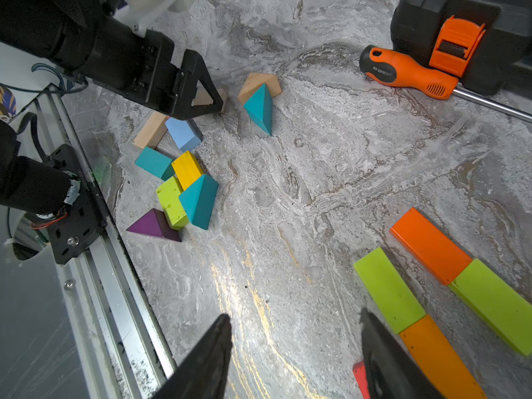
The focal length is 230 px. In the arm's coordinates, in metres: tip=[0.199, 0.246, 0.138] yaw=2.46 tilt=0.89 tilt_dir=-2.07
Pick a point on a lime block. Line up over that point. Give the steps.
Lime block: pixel (500, 304)
Spot straight below the gripper: (327, 313)
Gap right in the image ≈ 0.133 m
Gap up in the image ≈ 0.009 m
Image right, in the arm's axes = (cos(yaw), sin(yaw)) = (cos(2.46), sin(2.46)) = (-0.777, 0.630)
Image up, in the arm's axes = (-sin(yaw), cos(yaw)) = (-0.630, -0.777)
Move = gap right · image right + gap up · image up = 0.133 · (-0.777, 0.630) + 0.009 · (-0.630, -0.777) = (-0.109, 0.077) m
Target = tip + move = (0.199, 0.246) + (-0.109, 0.077) = (0.090, 0.323) m
Length of the move = √((-0.109)² + 0.077²) = 0.133 m
Lined up before moving (within 0.02 m)? 0.133 ≥ 0.02, so no
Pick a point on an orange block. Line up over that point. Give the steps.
Orange block: pixel (430, 245)
Spot straight below the gripper: (327, 313)
Gap right in the image ≈ 0.093 m
Gap up in the image ≈ 0.052 m
Image right, in the arm's axes = (cos(yaw), sin(yaw)) = (cos(2.46), sin(2.46)) = (-0.777, 0.630)
Image up, in the arm's axes = (-sin(yaw), cos(yaw)) = (-0.630, -0.777)
Move = gap right · image right + gap up · image up = 0.093 · (-0.777, 0.630) + 0.052 · (-0.630, -0.777) = (-0.105, 0.018) m
Target = tip + move = (0.199, 0.246) + (-0.105, 0.018) = (0.094, 0.264) m
Length of the move = √((-0.105)² + 0.018²) = 0.107 m
Lined up before moving (within 0.02 m)? 0.107 ≥ 0.02, so no
